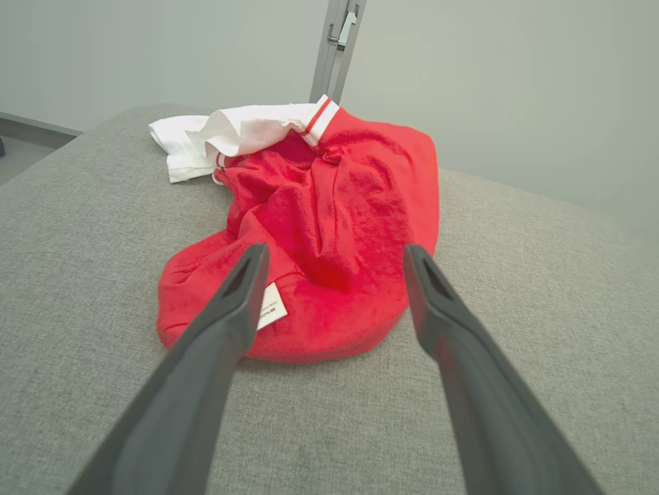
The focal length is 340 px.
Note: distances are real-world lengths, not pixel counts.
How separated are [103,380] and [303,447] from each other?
104 mm

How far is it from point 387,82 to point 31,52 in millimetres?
743

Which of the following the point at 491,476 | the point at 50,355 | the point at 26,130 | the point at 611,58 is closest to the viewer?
the point at 491,476

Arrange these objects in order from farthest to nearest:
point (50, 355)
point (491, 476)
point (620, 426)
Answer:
point (620, 426), point (50, 355), point (491, 476)

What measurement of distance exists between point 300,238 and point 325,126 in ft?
0.28

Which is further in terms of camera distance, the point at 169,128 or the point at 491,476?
the point at 169,128

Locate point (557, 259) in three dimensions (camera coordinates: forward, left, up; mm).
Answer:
(319, -216, -11)

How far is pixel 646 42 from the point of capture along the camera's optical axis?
22.52 inches

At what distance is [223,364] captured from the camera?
0.239 feet

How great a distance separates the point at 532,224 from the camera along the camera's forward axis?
36.6 cm

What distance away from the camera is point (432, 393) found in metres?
0.20

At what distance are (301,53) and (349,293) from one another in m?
0.58

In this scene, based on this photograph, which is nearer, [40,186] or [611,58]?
[40,186]

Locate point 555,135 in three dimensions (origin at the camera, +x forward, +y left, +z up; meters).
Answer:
(0.693, -0.473, 0.236)

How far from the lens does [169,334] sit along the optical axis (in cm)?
16.2

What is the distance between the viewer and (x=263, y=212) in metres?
0.22

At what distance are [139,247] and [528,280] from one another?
300 millimetres

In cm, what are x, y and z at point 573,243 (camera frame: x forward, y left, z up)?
(35.7, -26.1, 0.4)

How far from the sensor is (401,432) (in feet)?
0.59

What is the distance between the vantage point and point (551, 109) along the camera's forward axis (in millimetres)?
662

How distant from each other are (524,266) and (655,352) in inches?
4.54

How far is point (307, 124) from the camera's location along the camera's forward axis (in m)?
0.23

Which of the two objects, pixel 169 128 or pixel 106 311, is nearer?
pixel 106 311
